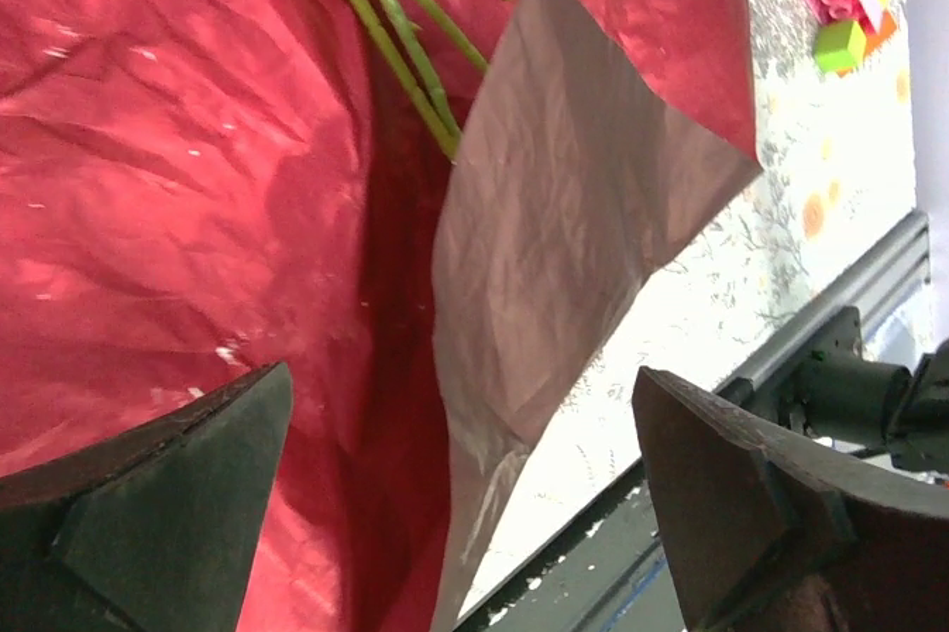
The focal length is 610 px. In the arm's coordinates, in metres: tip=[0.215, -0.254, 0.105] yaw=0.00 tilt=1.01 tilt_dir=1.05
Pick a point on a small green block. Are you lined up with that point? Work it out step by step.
Small green block: at (839, 50)
Going straight down, the gripper lands at: (311, 349)
Error right in the picture ~ 0.398 m
Error up in the picture ~ 0.194 m
Picture right, in the arm's axes = (cos(yaw), sin(yaw)) = (cos(0.00), sin(0.00)) = (1.000, 0.000)
Picture up, in the arm's axes = (-sin(yaw), cos(yaw)) = (0.000, 1.000)
Move = error right * picture right + error up * picture up = 0.398 * (1.000, 0.000) + 0.194 * (0.000, 1.000) = (0.398, 0.194) m
Target = tip + move = (0.215, -0.254) + (0.398, 0.194) = (0.613, -0.060) m
Distance to move = sqrt(0.398**2 + 0.194**2) = 0.443 m
Lined up (within 0.02 m)? 0.443 >= 0.02, so no
